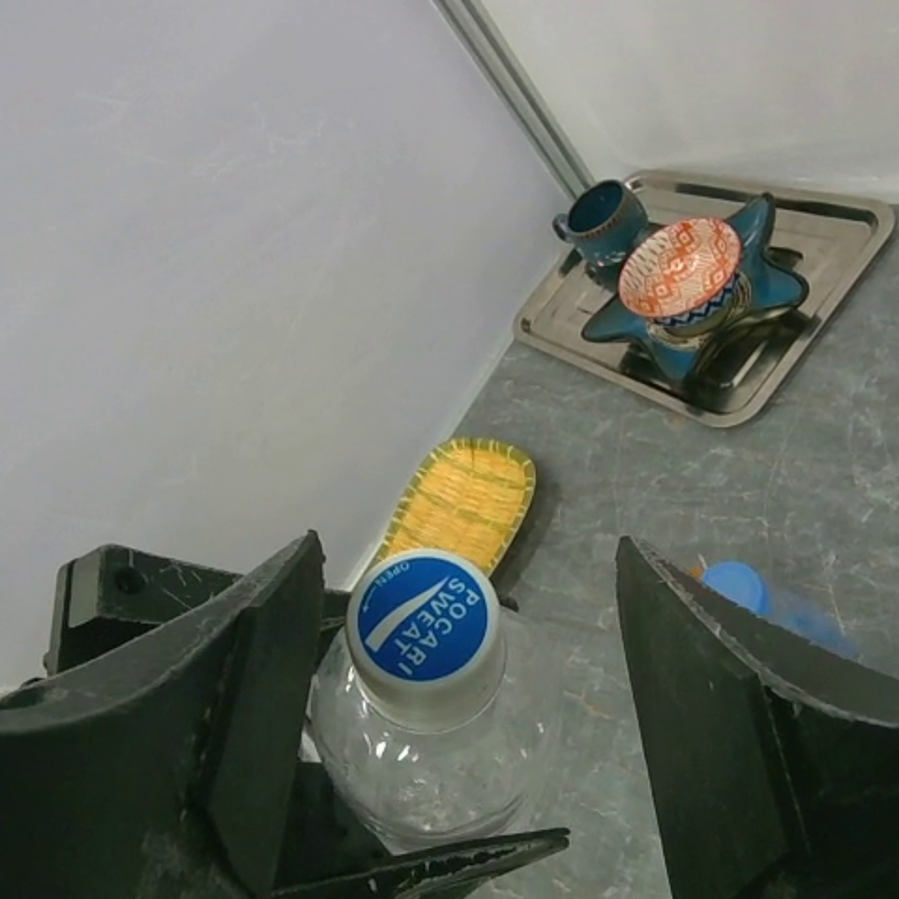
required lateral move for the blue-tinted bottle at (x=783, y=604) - right
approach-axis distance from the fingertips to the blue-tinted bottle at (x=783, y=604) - 3.5 in
